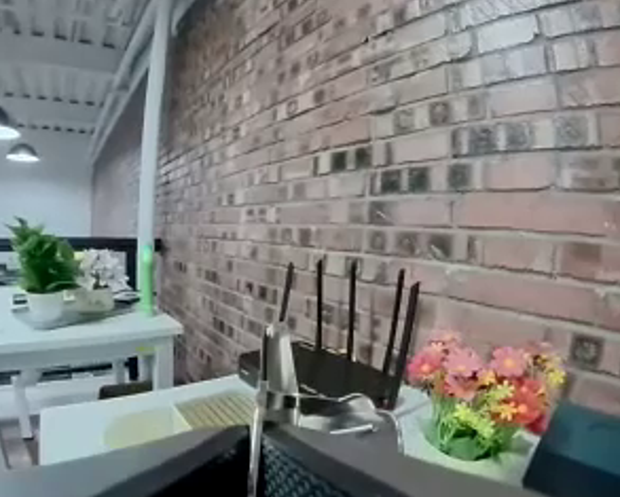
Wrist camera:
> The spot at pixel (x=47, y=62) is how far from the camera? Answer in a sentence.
The camera is separated from the spot at pixel (x=47, y=62) by 2239 mm.
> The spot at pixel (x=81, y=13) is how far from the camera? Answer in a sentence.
The camera is separated from the spot at pixel (x=81, y=13) by 1738 mm.
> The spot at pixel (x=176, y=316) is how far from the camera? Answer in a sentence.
The camera is separated from the spot at pixel (x=176, y=316) by 1504 mm.
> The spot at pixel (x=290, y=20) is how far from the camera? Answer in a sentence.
The camera is separated from the spot at pixel (x=290, y=20) by 861 mm.
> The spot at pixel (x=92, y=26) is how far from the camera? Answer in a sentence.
The camera is separated from the spot at pixel (x=92, y=26) by 2215 mm.
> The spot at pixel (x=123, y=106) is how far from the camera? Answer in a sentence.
The camera is separated from the spot at pixel (x=123, y=106) by 2880 mm.
